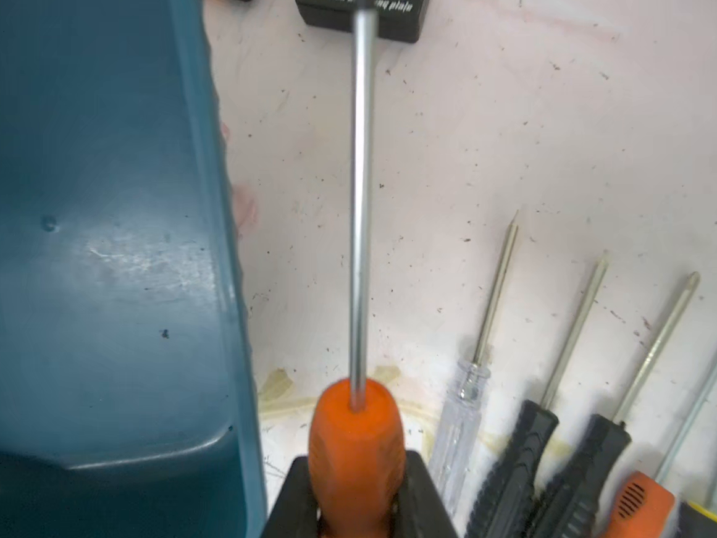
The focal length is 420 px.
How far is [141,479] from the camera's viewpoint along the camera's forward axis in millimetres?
186

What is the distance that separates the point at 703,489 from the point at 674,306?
7.2 centimetres

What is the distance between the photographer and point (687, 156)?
0.193m

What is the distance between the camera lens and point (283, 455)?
217mm

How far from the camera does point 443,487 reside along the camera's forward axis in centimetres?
19.9

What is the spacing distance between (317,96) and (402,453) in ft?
0.623

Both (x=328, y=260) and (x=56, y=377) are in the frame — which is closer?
(x=56, y=377)

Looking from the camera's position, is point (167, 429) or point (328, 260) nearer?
point (167, 429)

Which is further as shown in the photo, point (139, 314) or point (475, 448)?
point (475, 448)

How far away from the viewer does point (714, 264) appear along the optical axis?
7.43 inches

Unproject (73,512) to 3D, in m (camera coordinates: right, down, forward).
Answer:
(-0.120, 0.095, 0.177)

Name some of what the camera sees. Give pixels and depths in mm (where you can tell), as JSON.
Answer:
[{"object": "screwdriver", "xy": [359, 199]}, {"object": "storage box", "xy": [20, 236], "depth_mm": 157}]

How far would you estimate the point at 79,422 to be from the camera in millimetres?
181

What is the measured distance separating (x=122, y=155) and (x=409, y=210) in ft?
0.429

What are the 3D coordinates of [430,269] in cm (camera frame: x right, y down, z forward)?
(3.6, 0.0, 20.9)

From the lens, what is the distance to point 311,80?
8.95 inches

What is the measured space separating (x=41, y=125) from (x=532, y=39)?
224 mm

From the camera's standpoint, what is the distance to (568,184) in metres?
0.201
